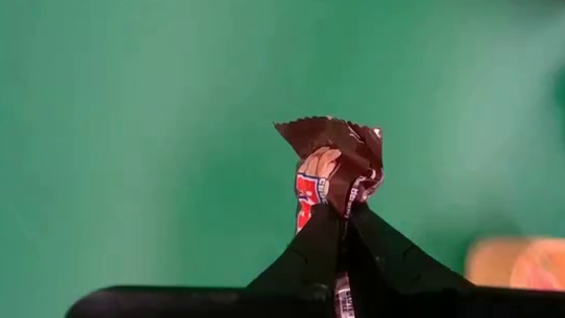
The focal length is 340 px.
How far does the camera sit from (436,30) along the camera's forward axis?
11.25 inches

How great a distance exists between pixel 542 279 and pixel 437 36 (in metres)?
0.214

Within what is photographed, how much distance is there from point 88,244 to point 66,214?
2.4cm

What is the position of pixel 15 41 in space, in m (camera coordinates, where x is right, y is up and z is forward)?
(-0.166, 0.073, 0.216)

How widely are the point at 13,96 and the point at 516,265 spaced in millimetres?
366

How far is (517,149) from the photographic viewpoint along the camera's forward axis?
1.011ft

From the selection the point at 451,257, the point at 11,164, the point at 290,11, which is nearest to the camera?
the point at 11,164

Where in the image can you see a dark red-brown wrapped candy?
(330, 157)

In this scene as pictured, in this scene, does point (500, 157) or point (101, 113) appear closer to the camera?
point (101, 113)

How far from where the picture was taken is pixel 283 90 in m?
0.255

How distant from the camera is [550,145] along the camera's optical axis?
318mm

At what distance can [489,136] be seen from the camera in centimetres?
30.0

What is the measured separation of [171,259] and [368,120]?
18.1 centimetres

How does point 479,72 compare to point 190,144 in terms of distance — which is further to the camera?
point 479,72

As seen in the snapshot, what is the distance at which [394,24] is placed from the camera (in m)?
0.276

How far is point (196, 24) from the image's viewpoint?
241 millimetres

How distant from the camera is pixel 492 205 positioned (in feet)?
0.992

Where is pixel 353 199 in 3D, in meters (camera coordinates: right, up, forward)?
(0.021, -0.012, 0.099)
